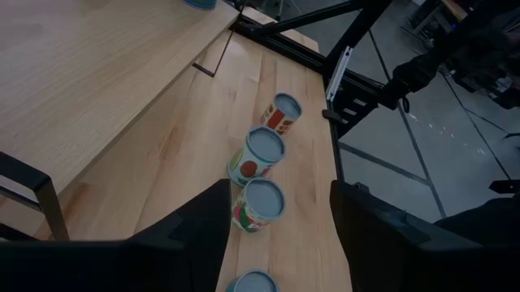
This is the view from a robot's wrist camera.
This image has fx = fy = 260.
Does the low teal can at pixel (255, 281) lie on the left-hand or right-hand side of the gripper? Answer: left
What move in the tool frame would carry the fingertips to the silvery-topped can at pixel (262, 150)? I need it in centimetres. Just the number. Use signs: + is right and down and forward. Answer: [-0.9, 7.9, 26.6]
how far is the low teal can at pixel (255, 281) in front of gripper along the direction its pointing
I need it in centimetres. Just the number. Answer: 15.4
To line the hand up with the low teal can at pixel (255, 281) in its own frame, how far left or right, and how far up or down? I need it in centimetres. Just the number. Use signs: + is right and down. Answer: [-1.8, 21.1]
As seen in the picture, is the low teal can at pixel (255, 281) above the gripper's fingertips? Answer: no
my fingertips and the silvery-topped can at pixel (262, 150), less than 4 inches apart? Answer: no
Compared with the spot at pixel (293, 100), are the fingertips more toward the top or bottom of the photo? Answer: bottom
